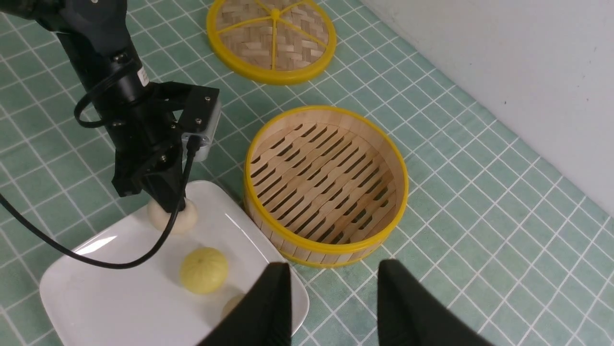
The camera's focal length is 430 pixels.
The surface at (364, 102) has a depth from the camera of 74 cm.
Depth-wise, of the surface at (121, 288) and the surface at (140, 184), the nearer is the surface at (140, 184).
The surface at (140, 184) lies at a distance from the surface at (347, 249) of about 25 cm.
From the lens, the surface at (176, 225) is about 54 cm away.
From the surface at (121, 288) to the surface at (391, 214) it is 35 cm.
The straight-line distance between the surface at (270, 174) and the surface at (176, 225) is 14 cm.
